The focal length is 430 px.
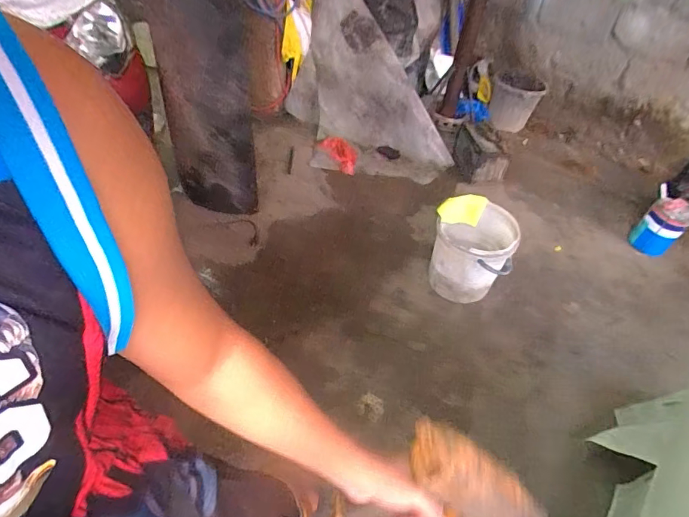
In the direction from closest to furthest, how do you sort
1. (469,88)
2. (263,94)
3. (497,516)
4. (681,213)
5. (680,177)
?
(497,516) < (681,213) < (680,177) < (469,88) < (263,94)

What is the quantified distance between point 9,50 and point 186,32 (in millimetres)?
1480

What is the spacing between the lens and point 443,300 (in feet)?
5.42

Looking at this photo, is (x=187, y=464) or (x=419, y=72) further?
(x=419, y=72)

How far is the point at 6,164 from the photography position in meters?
0.15

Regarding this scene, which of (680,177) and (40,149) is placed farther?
(680,177)

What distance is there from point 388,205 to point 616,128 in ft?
4.22

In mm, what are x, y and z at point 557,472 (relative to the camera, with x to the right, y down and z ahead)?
(631, 632, 1269)

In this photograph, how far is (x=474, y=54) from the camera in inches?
91.94

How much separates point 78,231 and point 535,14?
8.584ft

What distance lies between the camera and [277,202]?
1.98 metres

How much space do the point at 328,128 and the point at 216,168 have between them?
0.86 meters

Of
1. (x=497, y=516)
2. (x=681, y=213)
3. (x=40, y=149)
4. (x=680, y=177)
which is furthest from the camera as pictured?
(x=680, y=177)

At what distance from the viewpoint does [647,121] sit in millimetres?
2107

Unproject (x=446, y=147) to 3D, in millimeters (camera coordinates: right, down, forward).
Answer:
(497, -538, 2102)

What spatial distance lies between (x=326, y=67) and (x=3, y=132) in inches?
93.43

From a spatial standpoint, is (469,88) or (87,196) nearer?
(87,196)

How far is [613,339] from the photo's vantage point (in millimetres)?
1575

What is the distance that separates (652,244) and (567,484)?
110.0 centimetres

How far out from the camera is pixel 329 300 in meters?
1.71

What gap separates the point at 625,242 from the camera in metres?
1.84

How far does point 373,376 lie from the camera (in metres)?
1.49

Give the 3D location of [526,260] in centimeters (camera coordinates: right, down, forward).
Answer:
(76.5, 0.7, 180.7)
